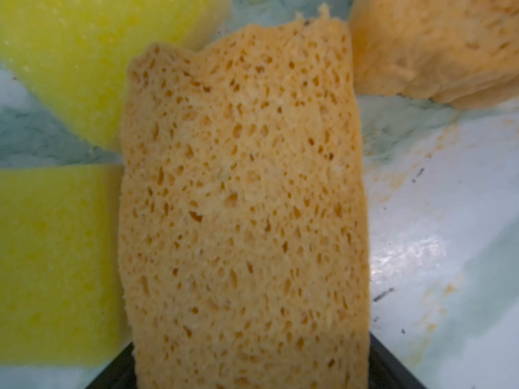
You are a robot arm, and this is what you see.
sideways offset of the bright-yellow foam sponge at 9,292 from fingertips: left by 9 cm
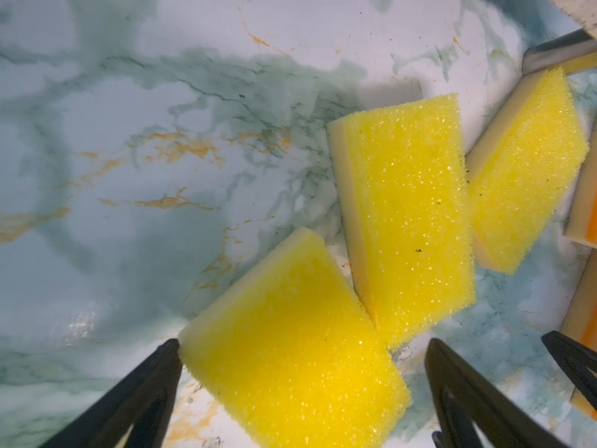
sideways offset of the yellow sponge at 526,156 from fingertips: right by 14 cm
